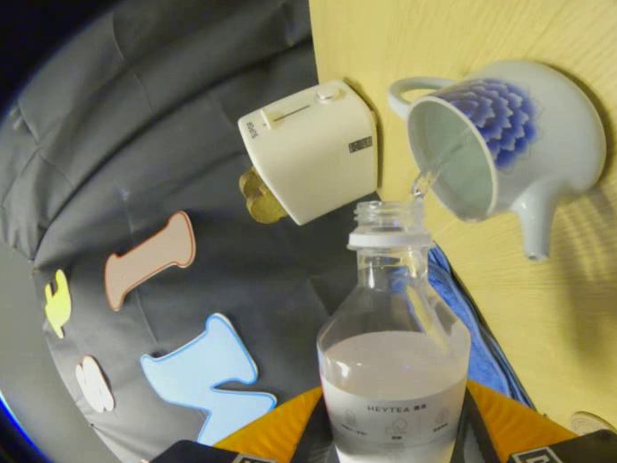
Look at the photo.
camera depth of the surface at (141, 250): 635 millimeters
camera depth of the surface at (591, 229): 104 millimeters
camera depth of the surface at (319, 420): 100 millimeters
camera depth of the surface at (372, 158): 383 millimeters
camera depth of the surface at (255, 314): 520 millimeters
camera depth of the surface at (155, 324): 569 millimeters
